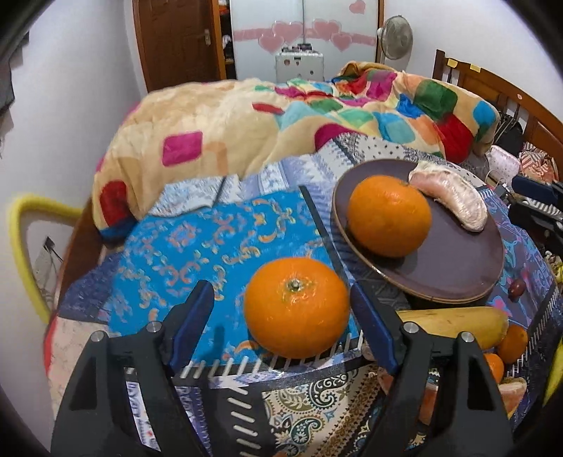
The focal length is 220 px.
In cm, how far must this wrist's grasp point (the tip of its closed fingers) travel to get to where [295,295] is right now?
2.4

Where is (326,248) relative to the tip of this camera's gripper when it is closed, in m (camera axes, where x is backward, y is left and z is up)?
(-0.048, -0.037, 0.017)

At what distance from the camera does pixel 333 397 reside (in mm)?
99

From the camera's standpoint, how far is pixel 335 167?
337 millimetres

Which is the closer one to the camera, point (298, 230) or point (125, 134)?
point (298, 230)

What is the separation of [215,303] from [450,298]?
173 millimetres

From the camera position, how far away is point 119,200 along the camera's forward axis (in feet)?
1.303

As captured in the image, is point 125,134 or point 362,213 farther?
point 125,134

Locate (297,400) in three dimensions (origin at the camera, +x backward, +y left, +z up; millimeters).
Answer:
(-100, -9, -106)

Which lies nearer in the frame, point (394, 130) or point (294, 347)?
point (294, 347)

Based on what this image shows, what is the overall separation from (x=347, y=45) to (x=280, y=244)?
217.3cm

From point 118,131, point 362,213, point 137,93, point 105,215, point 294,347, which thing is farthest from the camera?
point 137,93

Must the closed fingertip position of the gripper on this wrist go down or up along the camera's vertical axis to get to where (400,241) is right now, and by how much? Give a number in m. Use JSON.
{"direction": "up", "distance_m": 0.025}

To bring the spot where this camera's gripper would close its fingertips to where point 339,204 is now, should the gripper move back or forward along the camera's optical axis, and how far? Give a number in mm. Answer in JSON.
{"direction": "forward", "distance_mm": 58}

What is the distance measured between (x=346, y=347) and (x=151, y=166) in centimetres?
47.1

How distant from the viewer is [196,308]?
8.6 cm

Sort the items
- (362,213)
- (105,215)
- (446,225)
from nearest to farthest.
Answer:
(362,213) < (446,225) < (105,215)

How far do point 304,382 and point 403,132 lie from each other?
0.569 metres

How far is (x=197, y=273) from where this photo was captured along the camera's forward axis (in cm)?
16.9

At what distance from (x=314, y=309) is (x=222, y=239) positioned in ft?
0.378

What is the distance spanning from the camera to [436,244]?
6.57 inches

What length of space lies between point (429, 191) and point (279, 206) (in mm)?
175

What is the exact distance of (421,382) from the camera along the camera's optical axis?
0.137ft

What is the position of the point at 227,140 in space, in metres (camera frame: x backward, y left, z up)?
(-0.393, 0.109, 0.169)

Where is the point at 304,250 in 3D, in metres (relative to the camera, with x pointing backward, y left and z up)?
(-0.178, -0.018, -0.020)

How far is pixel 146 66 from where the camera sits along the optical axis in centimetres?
154.0

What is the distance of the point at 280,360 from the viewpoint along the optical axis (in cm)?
12.0
